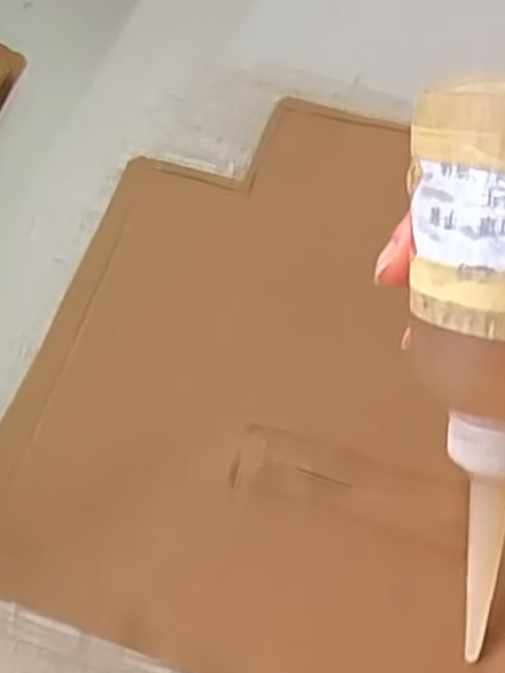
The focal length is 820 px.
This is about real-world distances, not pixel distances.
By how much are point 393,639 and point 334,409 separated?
0.264 ft

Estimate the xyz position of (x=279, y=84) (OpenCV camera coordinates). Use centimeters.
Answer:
(1.3, -12.2, 38.5)

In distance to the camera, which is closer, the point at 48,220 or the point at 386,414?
the point at 386,414

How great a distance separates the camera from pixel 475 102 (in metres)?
0.210

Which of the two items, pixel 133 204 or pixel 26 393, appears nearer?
pixel 26 393

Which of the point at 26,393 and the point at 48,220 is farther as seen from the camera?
the point at 48,220

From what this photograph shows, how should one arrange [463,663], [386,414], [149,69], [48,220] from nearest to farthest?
[463,663], [386,414], [48,220], [149,69]

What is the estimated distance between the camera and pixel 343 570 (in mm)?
291

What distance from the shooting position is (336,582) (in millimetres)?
290

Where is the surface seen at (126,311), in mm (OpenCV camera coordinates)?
(-52, -11, 337)

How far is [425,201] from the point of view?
0.232m

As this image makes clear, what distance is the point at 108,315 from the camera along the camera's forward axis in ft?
1.102

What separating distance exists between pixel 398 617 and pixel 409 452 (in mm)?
57

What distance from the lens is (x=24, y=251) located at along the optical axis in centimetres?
34.6

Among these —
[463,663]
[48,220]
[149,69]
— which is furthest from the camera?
[149,69]

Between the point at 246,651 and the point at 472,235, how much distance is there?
15.7 cm

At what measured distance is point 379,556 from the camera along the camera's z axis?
0.960ft

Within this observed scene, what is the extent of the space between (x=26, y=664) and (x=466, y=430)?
0.162 metres

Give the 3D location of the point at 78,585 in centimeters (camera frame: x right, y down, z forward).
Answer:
(-6.0, 8.4, 28.9)

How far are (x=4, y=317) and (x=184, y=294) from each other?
75 millimetres

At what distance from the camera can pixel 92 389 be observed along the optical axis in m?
0.320

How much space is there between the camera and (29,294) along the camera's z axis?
33.9cm

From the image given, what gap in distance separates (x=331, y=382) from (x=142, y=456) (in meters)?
0.077
